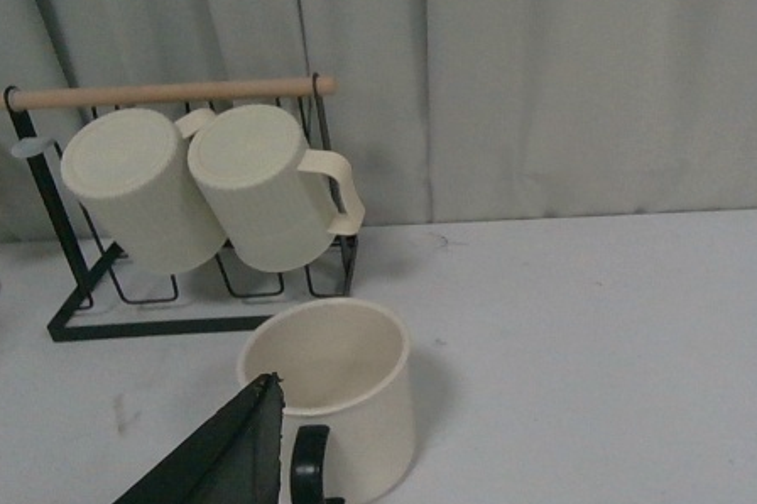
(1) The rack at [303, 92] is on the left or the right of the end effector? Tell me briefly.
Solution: Left, as far as I can tell.
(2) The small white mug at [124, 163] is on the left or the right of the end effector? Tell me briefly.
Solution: Left, as far as I can tell.
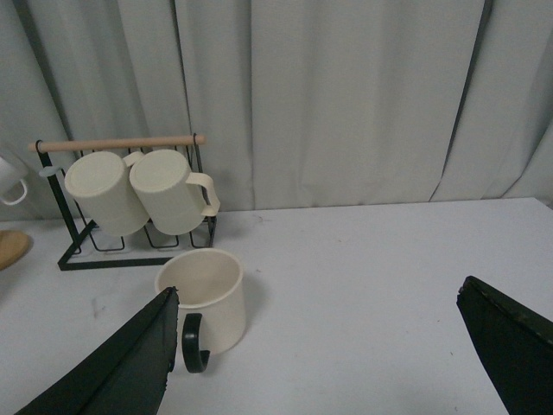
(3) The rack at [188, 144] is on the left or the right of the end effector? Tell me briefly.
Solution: Left, as far as I can tell.
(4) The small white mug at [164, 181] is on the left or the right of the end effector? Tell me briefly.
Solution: Left, as far as I can tell.
